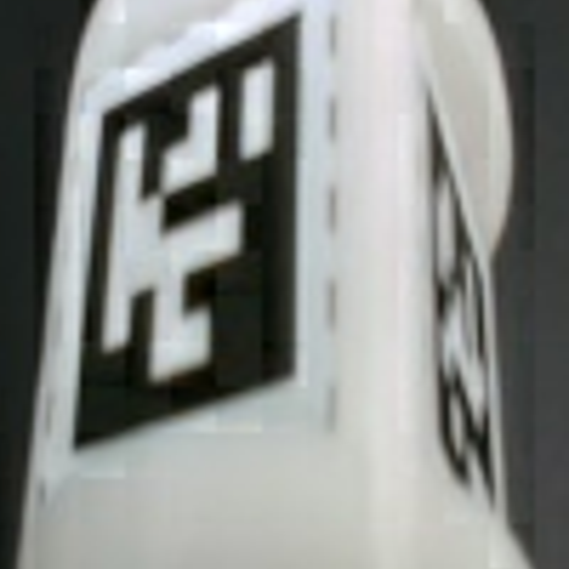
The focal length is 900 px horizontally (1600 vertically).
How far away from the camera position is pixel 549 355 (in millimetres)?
196

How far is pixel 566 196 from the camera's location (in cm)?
20.5

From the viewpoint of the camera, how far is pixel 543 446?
0.626 feet

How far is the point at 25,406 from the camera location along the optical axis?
0.17 metres

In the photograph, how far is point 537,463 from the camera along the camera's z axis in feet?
0.62

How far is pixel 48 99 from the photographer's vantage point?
0.597 feet

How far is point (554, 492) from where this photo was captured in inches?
7.45

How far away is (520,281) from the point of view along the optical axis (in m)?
0.20
